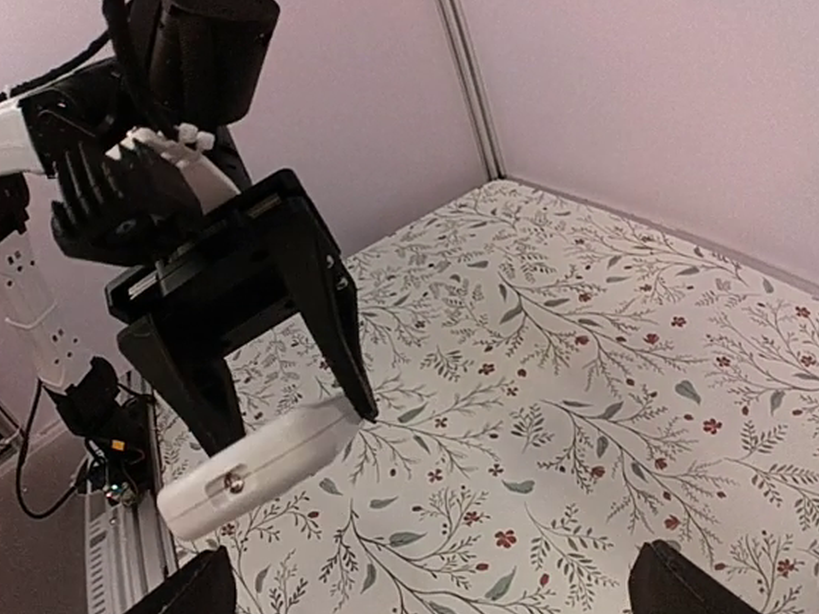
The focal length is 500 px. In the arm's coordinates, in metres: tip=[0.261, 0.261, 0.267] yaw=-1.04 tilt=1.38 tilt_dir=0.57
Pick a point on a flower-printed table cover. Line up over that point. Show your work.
Flower-printed table cover: pixel (597, 387)
Where the gripper would land: below the picture
Offset right in the picture ≈ 0.108 m
Offset up in the picture ≈ 0.285 m
Picture right, in the arm's axes = (cos(yaw), sin(yaw)) = (cos(-1.04), sin(-1.04)) = (0.506, -0.862)
Picture up, in the arm's axes = (-sin(yaw), cos(yaw)) = (0.862, 0.506)
Move = offset right × picture right + offset up × picture up = 0.108 × (0.506, -0.862) + 0.285 × (0.862, 0.506) = (0.300, 0.051) m
New position = tip + move = (0.261, 0.261) + (0.300, 0.051) = (0.561, 0.312) m
Length of the move = √(0.300² + 0.051²) = 0.304 m
Lined up already (within 0.02 m)? 0.304 ≥ 0.02, so no
